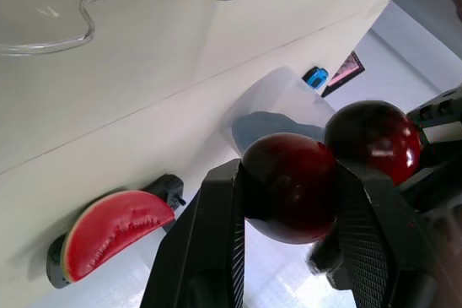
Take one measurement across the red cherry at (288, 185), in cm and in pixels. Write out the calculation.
Actual size ≈ 3.0 cm
Endpoints: (288, 134), (288, 242)
Size in the image = 242 - 134 = 108 px
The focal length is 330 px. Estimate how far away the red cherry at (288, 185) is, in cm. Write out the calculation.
Distance = focal length · actual size / size in the image = 330 · 3.0 / 108 = 9.2 cm
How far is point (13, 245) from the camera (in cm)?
31.6
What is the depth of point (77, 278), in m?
0.35
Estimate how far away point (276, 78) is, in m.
0.48
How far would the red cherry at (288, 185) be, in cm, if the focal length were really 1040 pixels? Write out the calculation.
Distance = focal length · actual size / size in the image = 1040 · 3.0 / 108 = 28.9 cm
